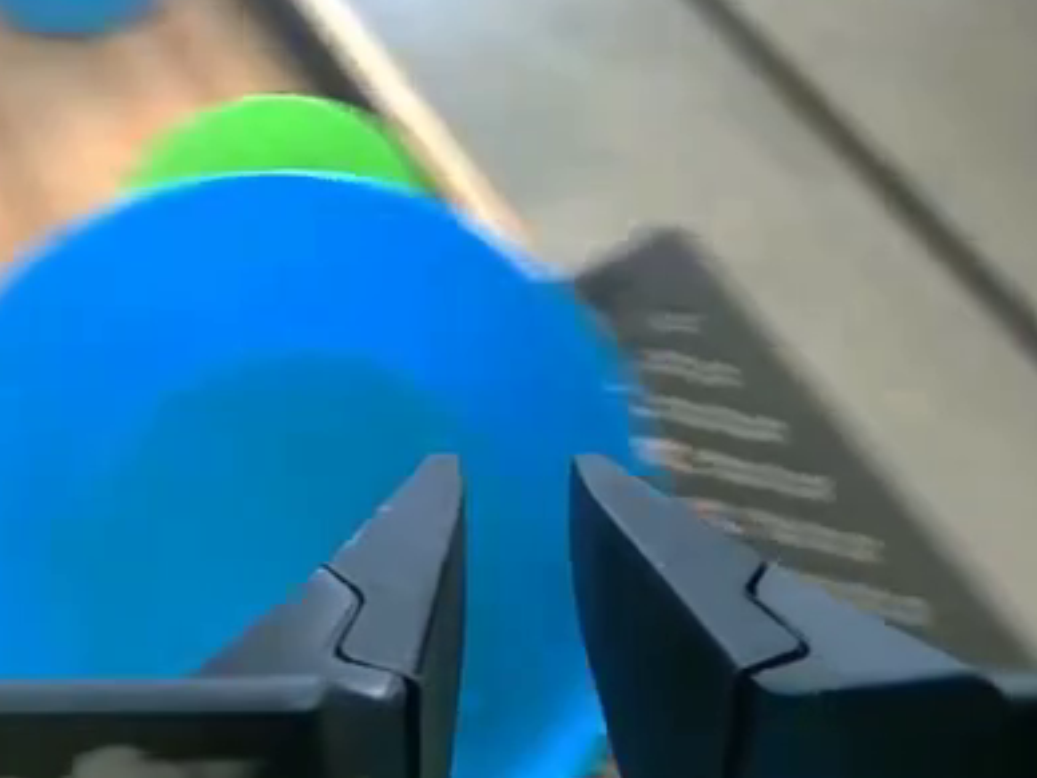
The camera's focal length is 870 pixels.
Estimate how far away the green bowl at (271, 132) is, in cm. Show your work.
Physical size ≈ 9.5 cm
Edge pixels: (153, 141), (394, 141)
Size in pixels = 394 - 153 = 241 px
Depth = focal length * physical size / size in pixels = 870 * 9.5 / 241 = 34.3 cm
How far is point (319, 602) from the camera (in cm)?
6.8
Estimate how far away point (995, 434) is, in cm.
137.2
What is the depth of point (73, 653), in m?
0.148
